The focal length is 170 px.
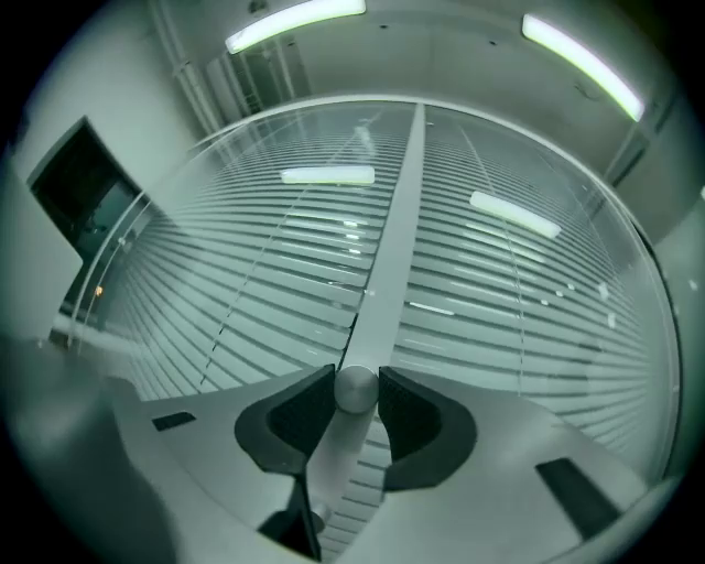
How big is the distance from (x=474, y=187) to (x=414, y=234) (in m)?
0.213

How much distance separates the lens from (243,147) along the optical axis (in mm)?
535

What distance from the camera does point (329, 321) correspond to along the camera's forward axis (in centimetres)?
17.5

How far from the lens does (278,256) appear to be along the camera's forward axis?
22.1 centimetres

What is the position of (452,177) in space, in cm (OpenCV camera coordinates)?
(19.2, -20.5, 26.8)

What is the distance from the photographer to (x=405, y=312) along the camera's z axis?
0.536 feet

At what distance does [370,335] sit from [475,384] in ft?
0.377

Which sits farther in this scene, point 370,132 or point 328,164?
point 370,132

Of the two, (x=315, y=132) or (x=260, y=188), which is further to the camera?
(x=315, y=132)

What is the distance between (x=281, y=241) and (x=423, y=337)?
0.226 meters

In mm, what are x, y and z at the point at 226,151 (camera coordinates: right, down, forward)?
(-632, -645, 571)

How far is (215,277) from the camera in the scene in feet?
0.708

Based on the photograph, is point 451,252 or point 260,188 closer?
point 451,252

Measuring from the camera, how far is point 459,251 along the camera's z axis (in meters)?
0.190

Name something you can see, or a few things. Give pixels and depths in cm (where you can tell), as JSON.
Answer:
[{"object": "dark screen", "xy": [83, 187]}, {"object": "small round metal knob", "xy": [355, 389], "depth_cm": 11.0}]

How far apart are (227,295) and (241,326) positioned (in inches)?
2.24

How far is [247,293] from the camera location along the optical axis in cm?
19.8

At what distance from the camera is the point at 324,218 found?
0.247 metres
